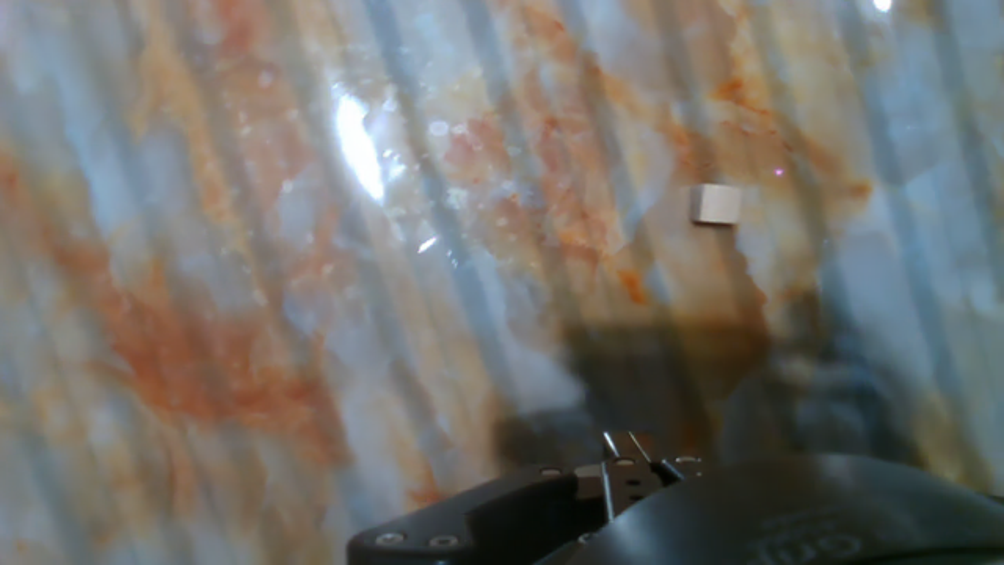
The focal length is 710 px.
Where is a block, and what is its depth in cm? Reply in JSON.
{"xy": [717, 204], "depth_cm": 34.8}
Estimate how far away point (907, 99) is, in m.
0.368
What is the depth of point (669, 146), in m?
0.362
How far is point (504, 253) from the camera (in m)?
0.361
